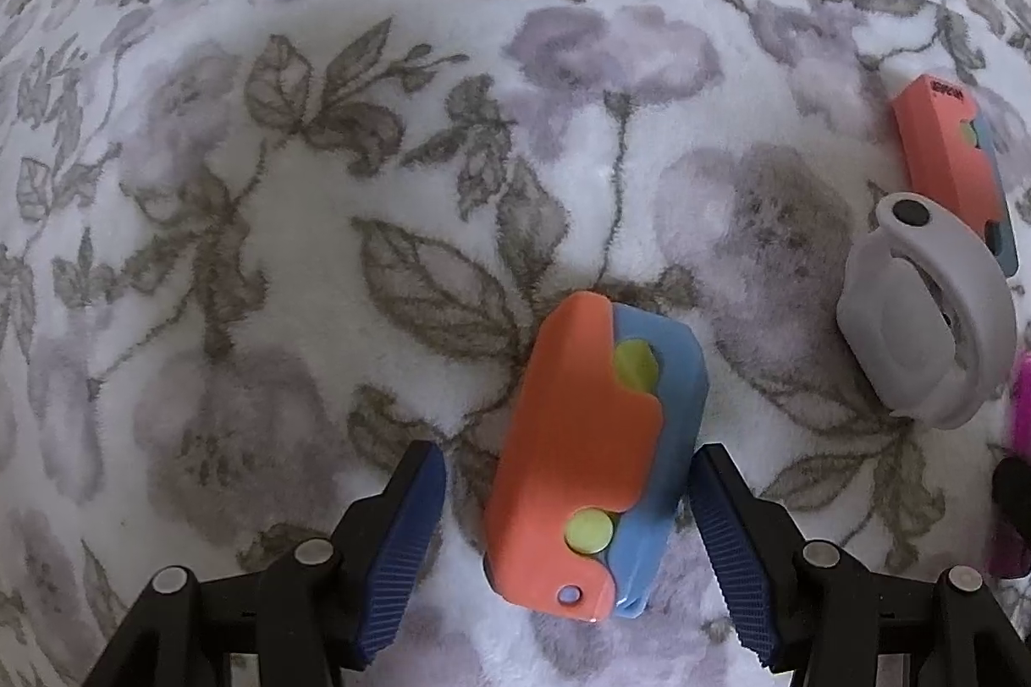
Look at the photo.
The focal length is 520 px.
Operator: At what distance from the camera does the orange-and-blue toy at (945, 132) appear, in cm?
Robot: Close to 12.6 centimetres.
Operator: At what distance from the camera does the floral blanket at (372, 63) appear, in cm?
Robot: Close to 14.4 centimetres.
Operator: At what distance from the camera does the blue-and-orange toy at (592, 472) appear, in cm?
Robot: Close to 10.4 centimetres.
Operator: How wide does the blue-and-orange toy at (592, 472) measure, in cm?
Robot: I'd put it at 4.1 centimetres.
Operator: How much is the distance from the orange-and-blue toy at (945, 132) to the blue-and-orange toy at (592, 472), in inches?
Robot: About 5.8 inches, straight-line.
